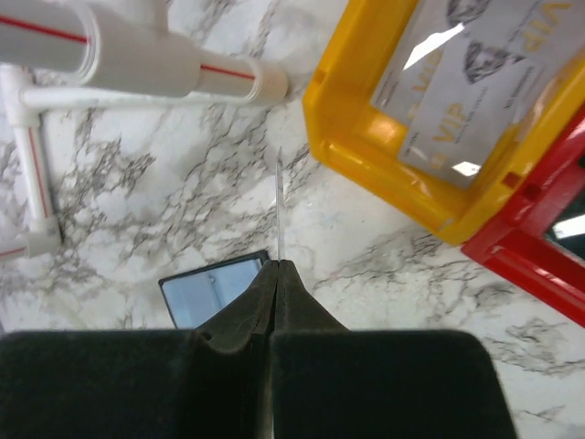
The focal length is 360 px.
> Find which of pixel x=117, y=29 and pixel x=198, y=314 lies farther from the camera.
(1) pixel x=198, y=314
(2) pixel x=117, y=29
(1) pixel x=198, y=314
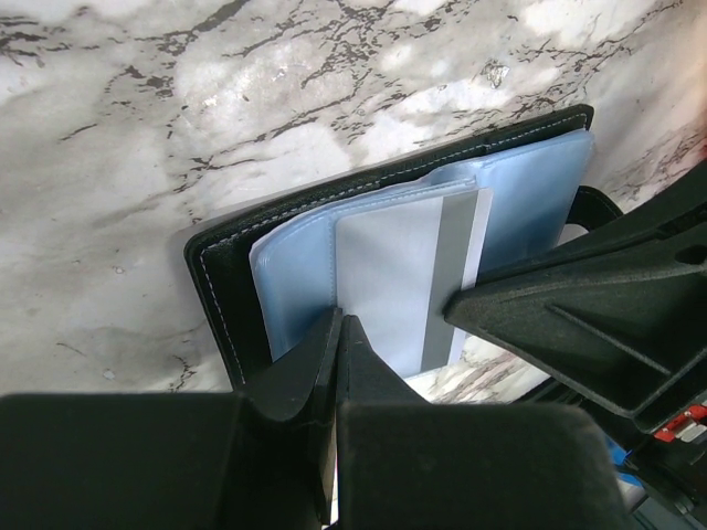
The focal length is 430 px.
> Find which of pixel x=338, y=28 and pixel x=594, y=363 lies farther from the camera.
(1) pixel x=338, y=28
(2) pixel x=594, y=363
(2) pixel x=594, y=363
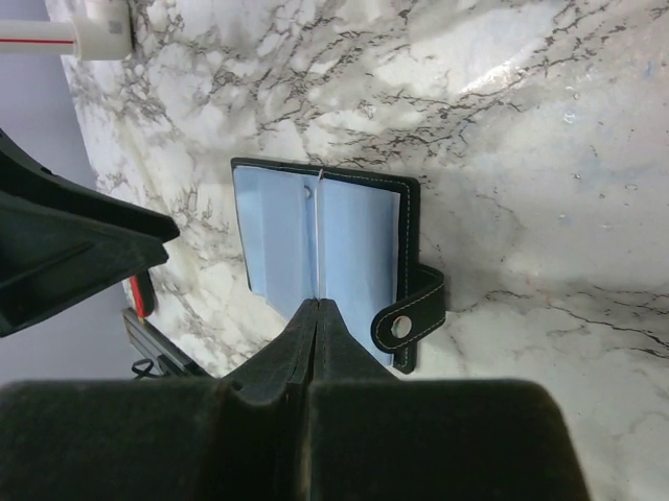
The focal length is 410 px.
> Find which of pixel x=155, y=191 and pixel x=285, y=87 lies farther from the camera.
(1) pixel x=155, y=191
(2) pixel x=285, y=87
(1) pixel x=155, y=191
